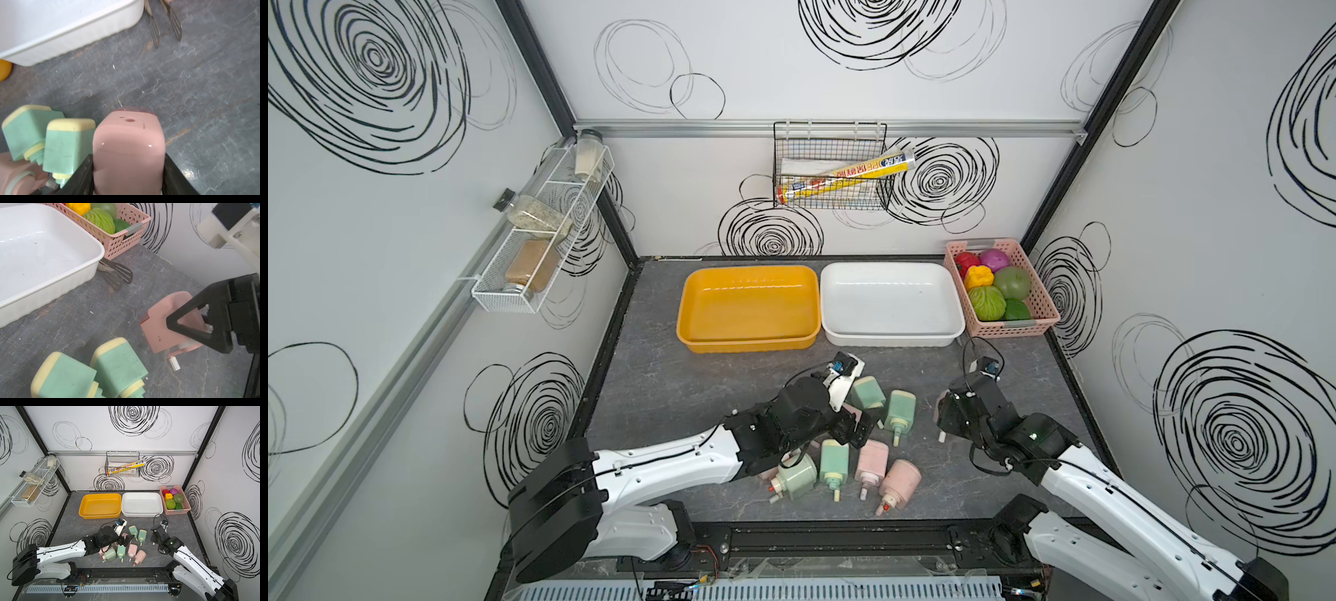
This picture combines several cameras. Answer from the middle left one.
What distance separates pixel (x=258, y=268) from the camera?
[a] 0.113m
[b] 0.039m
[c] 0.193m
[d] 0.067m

c

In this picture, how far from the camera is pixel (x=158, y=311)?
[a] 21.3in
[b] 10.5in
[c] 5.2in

b

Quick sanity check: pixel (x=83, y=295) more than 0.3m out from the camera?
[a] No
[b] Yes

b

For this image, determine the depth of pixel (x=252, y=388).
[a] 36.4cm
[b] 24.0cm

a

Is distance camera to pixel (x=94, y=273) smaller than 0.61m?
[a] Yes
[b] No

a

